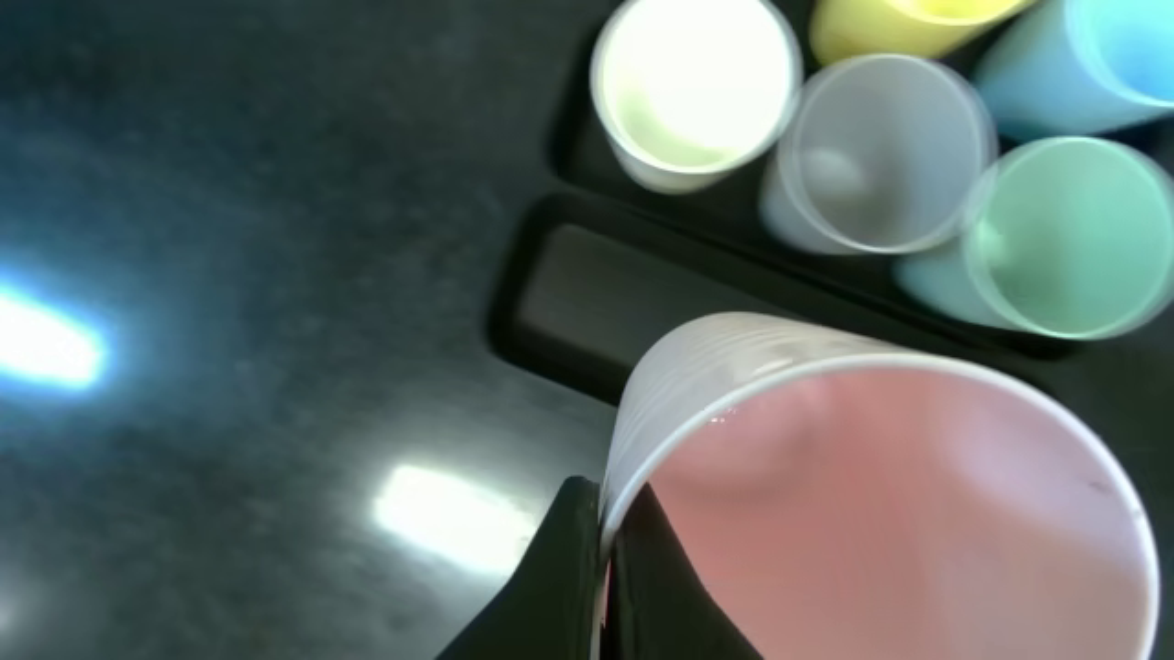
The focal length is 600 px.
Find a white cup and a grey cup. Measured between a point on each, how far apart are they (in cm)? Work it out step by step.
White cup: at (696, 83), depth ≈ 24.2 cm
Grey cup: at (879, 147), depth ≈ 25.9 cm
Gap in the image plane ≈ 8.6 cm
Depth gap = 25.9 - 24.2 = 1.7 cm
Straight-line distance = sqrt(gap in the image plane^2 + depth gap^2) = sqrt(8.6^2 + 1.7^2) = 8.8 cm
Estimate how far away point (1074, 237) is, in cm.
24.3
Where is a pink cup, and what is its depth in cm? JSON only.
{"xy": [881, 495], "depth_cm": 12.8}
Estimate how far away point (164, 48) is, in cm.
33.6
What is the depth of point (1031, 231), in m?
0.255
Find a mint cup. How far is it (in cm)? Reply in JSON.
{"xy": [1074, 228], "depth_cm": 24.1}
